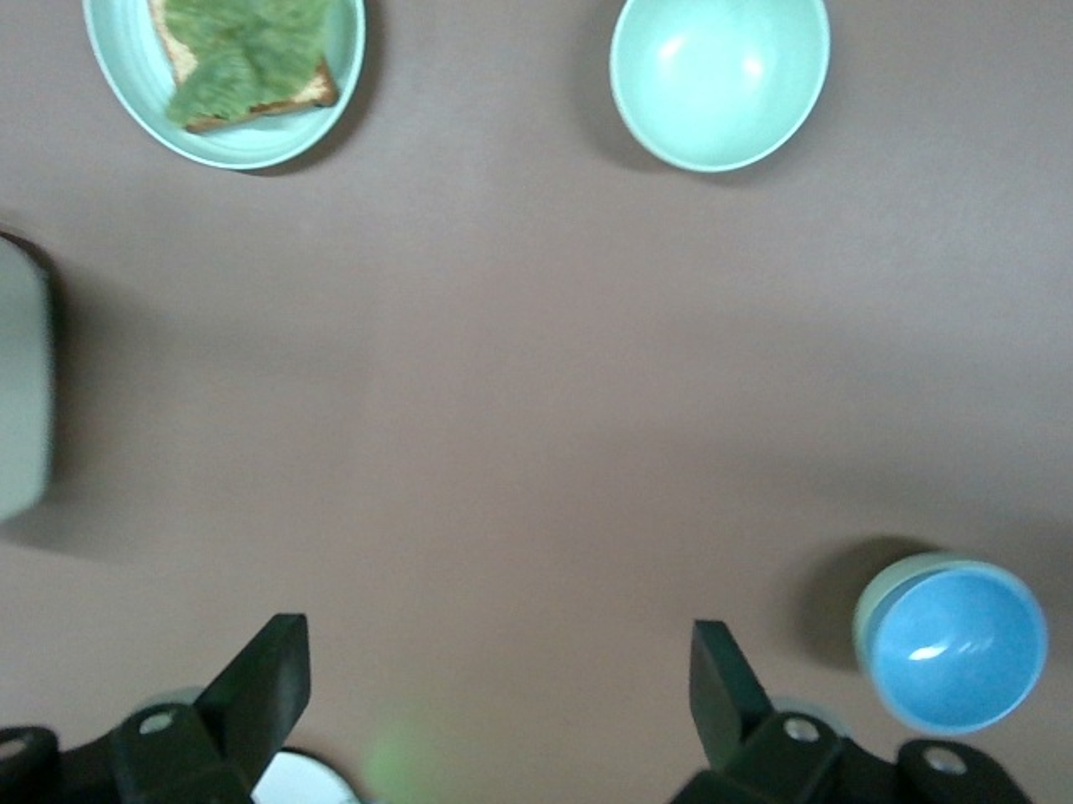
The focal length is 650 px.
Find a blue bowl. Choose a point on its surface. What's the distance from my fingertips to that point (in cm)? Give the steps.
Where the fingertips would meet: at (501, 654), depth ≈ 16.4 cm
Blue bowl: at (959, 649), depth ≈ 53.4 cm
Ahead = object depth - fingertip depth = 53.4 - 16.4 = 37.0 cm
Right of the fingertips ≈ 35.7 cm
Down from the fingertips ≈ 13.7 cm
Distance = √(ahead² + right² + down²) = √(37.0² + 35.7² + 13.7²) = 53.2 cm
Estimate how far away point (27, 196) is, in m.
0.517
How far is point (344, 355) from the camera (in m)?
0.537
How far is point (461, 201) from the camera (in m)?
0.495
